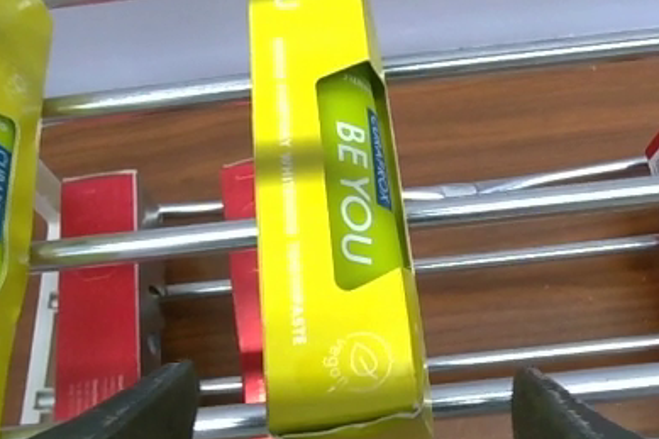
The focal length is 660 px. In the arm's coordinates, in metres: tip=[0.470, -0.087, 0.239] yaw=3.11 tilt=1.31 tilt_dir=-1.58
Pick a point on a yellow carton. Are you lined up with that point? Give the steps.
Yellow carton: at (346, 370)
Going straight down, the gripper lands at: (352, 382)
Error right in the image ≈ -0.001 m
Error up in the image ≈ 0.000 m
Image right, in the arm's axes = (cos(yaw), sin(yaw)) = (cos(3.11), sin(3.11)) = (-1.000, 0.032)
Image up, in the arm's axes = (-sin(yaw), cos(yaw)) = (-0.032, -1.000)
Move = error right × image right + error up × image up = -0.001 × (-1.000, 0.032) + 0.000 × (-0.032, -1.000) = (0.001, 0.000) m
Goal = tip + move = (0.470, -0.087) + (0.001, 0.000) = (0.471, -0.087) m
Length of the move = √(0.001² + 0.000²) = 0.001 m
Lined up (within 0.02 m)? 0.001 < 0.02, so yes
